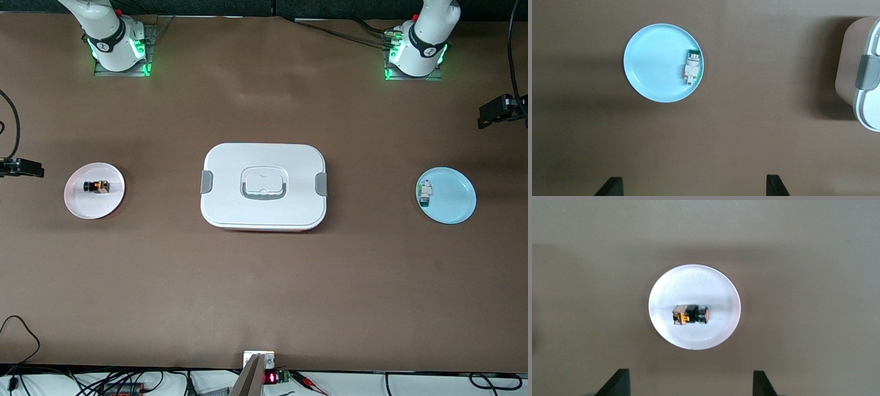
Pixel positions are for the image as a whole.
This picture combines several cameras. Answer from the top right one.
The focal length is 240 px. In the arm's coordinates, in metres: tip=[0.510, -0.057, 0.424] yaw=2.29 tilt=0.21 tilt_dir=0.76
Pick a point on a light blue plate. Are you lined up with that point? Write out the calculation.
Light blue plate: at (650, 71)
Where the gripper would land: (704, 62)
Gap right in the picture ≈ -0.130 m
Gap up in the picture ≈ -0.018 m
Picture right, in the arm's axes = (cos(yaw), sin(yaw)) = (cos(2.29), sin(2.29)) = (-0.659, 0.752)
Picture up, in the arm's axes = (-sin(yaw), cos(yaw)) = (-0.752, -0.659)
Move = gap right · picture right + gap up · picture up = -0.130 · (-0.659, 0.752) + (-0.018) · (-0.752, -0.659) = (0.099, -0.086) m
Target = tip + move = (0.510, -0.057) + (0.099, -0.086) = (0.609, -0.143) m
Distance to move = √(0.099² + (-0.086)²) = 0.131 m
Lined up (within 0.02 m)? 0.131 ≥ 0.02, so no
